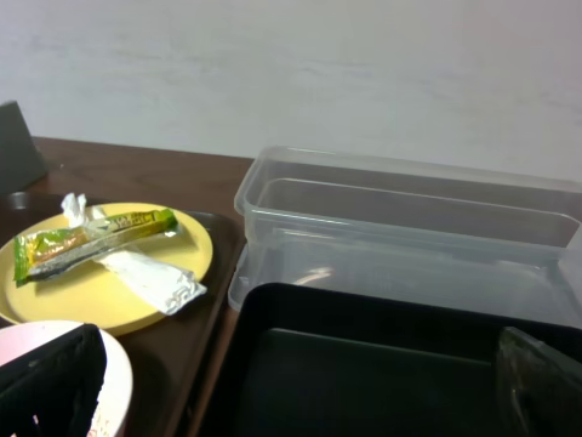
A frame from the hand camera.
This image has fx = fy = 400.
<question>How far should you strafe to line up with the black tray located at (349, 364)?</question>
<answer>right 42 millimeters</answer>
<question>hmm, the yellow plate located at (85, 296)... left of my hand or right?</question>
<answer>left</answer>
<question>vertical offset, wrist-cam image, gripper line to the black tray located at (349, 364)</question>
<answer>down 155 millimeters</answer>
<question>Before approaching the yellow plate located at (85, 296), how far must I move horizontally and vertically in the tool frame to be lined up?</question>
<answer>left 176 millimeters, down 127 millimeters</answer>
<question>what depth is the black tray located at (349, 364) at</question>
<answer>298 millimeters</answer>
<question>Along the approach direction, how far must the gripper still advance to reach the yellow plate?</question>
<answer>198 millimeters</answer>
